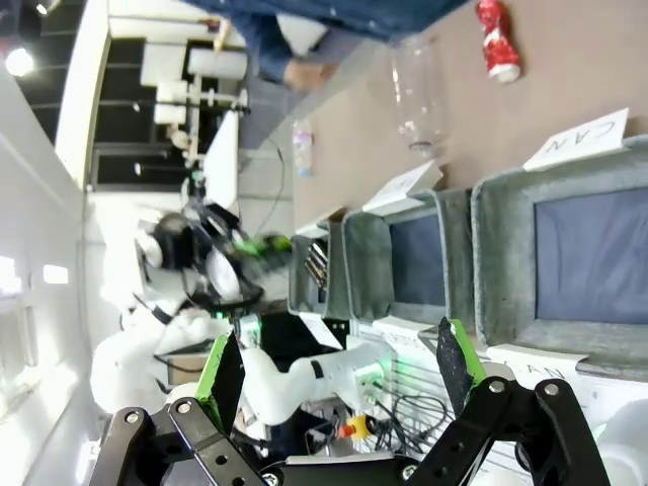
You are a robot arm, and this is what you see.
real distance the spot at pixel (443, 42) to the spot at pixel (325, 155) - 498 mm.
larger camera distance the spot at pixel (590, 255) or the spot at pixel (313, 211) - The spot at pixel (313, 211).
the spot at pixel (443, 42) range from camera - 582 mm.
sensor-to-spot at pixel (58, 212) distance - 3762 mm.
